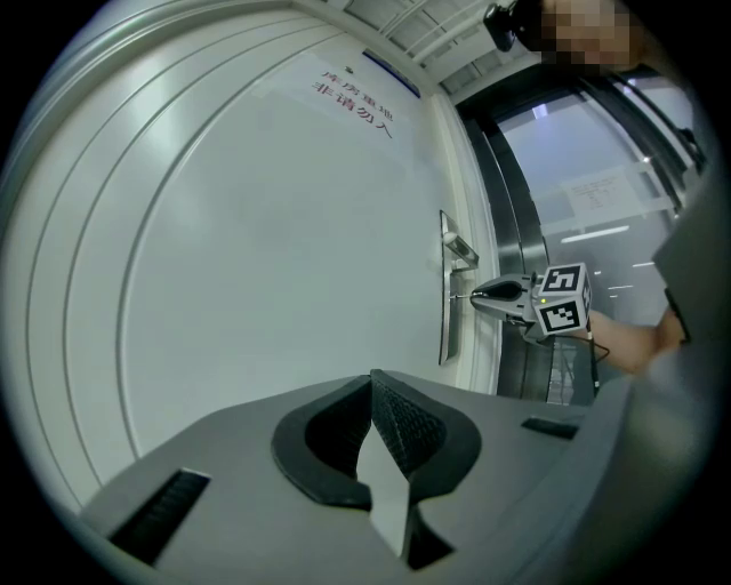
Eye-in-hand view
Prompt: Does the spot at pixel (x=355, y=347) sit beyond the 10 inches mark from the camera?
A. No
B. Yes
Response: A.

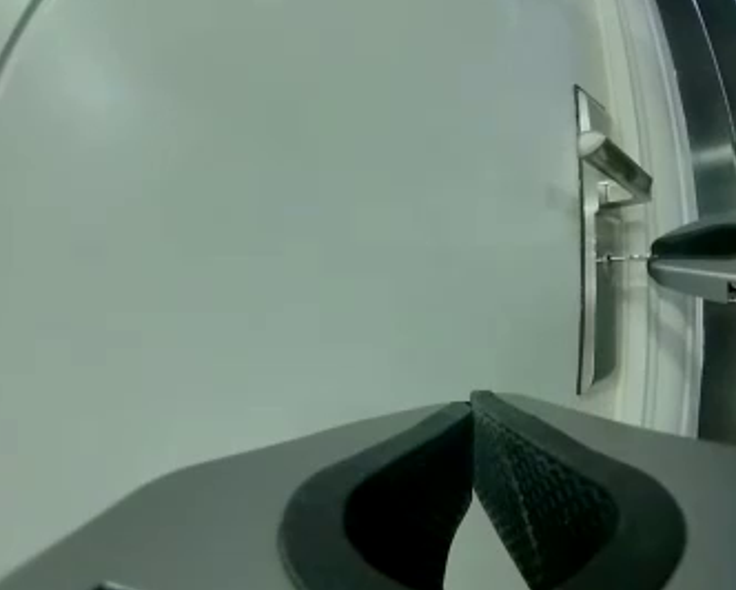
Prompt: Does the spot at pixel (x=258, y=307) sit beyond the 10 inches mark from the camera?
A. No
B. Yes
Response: A.

